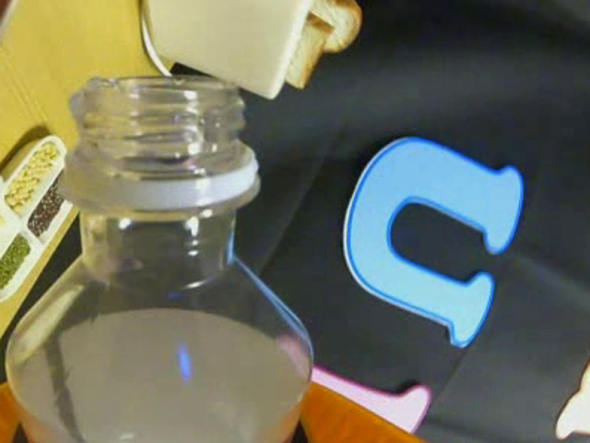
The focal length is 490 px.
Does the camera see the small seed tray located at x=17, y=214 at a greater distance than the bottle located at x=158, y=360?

yes

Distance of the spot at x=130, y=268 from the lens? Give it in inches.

3.3 inches

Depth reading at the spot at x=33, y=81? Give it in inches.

11.9 inches

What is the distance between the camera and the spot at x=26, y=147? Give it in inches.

12.3 inches

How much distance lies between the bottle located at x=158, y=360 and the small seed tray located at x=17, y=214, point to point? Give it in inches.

11.6 inches

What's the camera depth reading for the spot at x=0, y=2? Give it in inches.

3.8 inches

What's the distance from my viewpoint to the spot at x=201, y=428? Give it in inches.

3.2 inches

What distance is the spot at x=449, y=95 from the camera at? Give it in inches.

30.5 inches

